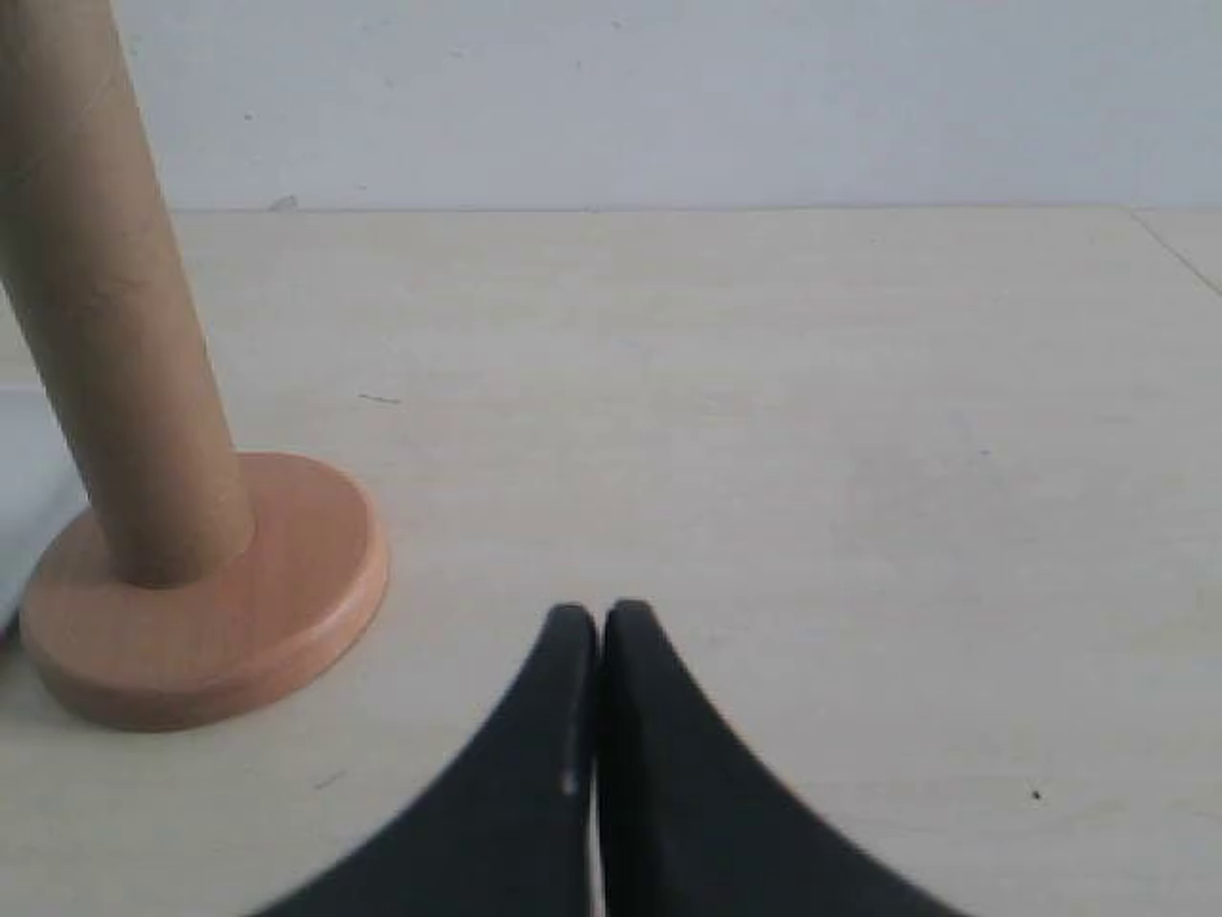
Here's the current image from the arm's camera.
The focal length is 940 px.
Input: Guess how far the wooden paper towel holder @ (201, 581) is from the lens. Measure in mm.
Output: 340
